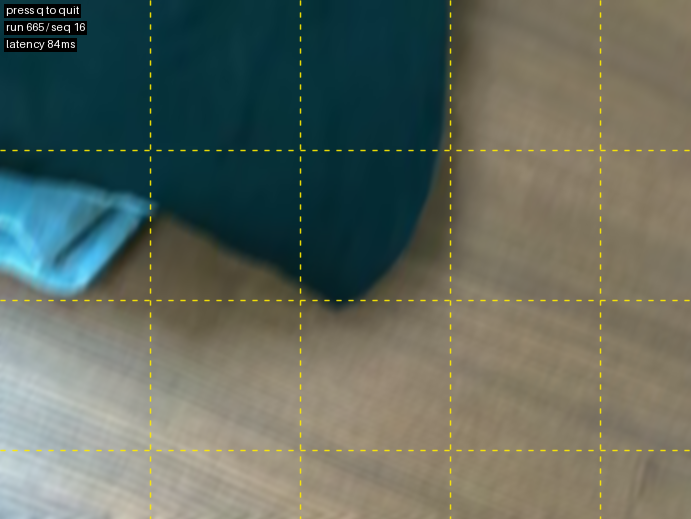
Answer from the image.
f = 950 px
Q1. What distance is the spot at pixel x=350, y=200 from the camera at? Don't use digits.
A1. thirty-one centimetres

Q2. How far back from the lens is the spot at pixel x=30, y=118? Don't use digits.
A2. twenty-seven centimetres

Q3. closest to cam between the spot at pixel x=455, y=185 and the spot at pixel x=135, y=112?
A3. the spot at pixel x=135, y=112

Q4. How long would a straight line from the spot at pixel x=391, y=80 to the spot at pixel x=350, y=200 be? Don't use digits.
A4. four centimetres

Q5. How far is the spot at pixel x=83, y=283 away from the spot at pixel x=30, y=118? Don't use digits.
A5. seven centimetres

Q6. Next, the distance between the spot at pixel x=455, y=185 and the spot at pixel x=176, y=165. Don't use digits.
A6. fourteen centimetres

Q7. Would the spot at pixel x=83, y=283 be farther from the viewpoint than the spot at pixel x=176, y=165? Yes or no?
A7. yes

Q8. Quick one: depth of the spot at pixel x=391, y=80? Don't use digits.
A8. thirty-two centimetres

